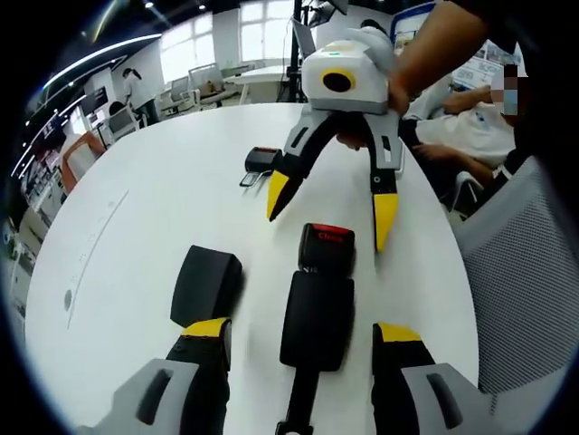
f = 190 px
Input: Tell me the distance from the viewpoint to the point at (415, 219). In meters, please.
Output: Its depth is about 0.222 m.
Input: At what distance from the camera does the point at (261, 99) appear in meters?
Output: Looks like 2.095 m.
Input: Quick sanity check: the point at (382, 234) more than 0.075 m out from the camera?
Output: Yes
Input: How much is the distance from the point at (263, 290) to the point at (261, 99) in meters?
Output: Around 2.727 m, point to point.
